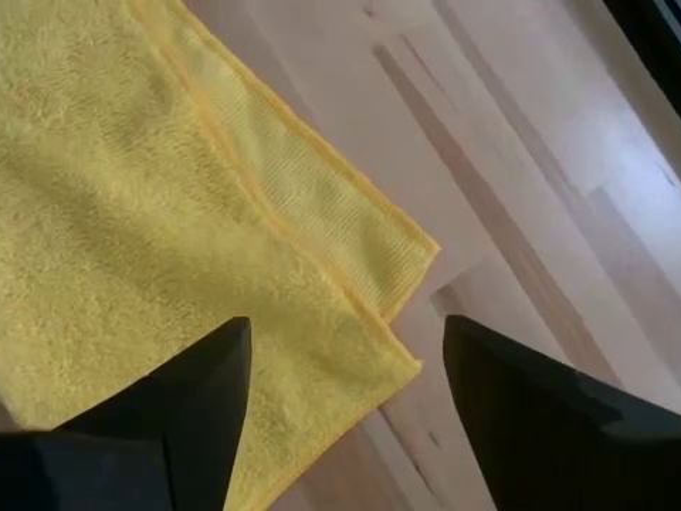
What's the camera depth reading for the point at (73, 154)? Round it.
About 7 inches
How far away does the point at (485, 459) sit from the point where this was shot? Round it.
About 3 inches
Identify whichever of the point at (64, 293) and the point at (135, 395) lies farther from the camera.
The point at (64, 293)
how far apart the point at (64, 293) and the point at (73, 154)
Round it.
About 2 inches
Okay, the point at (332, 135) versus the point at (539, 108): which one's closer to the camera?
The point at (332, 135)
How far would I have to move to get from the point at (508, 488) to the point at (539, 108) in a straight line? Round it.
About 8 inches
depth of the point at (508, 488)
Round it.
About 3 inches
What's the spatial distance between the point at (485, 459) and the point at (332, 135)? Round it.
About 6 inches
